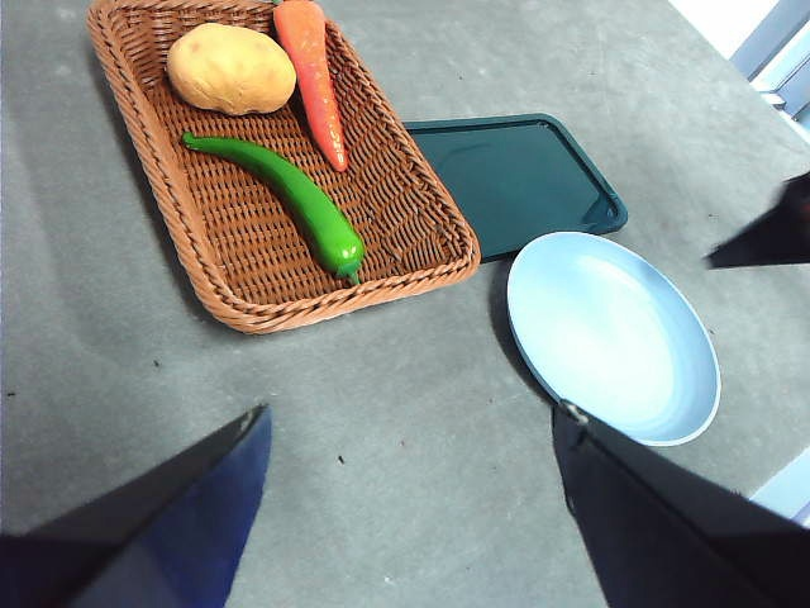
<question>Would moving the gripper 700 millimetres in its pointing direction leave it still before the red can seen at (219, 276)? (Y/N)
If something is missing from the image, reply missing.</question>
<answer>missing</answer>
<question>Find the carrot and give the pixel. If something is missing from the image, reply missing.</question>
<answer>(314, 79)</answer>
